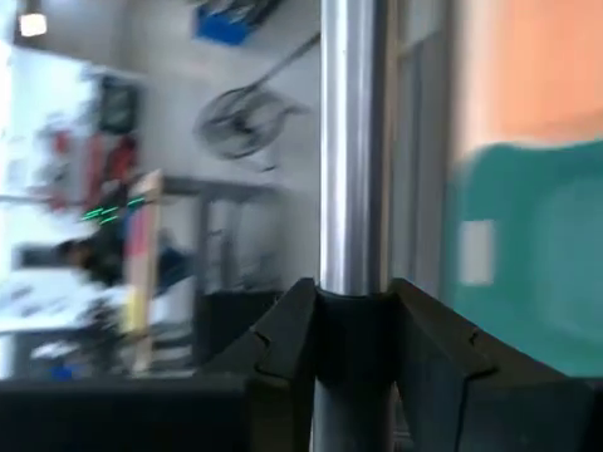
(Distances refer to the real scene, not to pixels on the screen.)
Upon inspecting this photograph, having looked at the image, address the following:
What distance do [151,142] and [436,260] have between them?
3646 mm

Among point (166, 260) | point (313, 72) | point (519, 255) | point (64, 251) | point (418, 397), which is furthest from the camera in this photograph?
point (64, 251)

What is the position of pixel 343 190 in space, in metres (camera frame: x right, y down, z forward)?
(0.009, -0.008, 0.087)

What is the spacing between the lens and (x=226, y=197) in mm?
3043

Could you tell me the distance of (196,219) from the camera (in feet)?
9.656

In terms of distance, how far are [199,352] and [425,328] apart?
92.75 inches

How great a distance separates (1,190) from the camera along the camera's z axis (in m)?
3.274

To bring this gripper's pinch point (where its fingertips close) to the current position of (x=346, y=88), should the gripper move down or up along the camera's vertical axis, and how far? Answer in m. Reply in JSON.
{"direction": "up", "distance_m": 0.049}

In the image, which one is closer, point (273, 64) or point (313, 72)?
point (313, 72)

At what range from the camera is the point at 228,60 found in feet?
12.525

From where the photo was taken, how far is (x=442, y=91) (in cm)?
52.3

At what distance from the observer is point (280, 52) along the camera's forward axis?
2.907m

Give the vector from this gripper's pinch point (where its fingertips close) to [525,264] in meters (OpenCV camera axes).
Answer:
(0.194, 0.016, 0.258)

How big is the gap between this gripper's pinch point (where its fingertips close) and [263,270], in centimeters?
276.9

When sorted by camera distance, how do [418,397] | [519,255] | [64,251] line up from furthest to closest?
[64,251] > [519,255] > [418,397]

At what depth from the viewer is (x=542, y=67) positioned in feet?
1.361

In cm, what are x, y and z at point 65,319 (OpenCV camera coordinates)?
(-180.6, 71.9, 315.6)

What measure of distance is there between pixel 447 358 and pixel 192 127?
13.063 ft

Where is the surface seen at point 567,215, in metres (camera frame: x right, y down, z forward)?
(0.245, -0.010, 0.363)

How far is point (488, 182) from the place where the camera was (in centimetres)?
34.6

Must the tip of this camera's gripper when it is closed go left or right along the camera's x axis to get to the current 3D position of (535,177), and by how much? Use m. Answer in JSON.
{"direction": "right", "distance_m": 0.187}

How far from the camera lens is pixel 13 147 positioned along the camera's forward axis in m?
3.372

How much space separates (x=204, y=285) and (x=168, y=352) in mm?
504

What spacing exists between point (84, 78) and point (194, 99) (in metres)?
0.969

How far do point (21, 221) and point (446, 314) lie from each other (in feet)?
12.760

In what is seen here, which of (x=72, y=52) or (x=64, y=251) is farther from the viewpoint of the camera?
(x=72, y=52)

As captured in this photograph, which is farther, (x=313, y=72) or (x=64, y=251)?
(x=64, y=251)
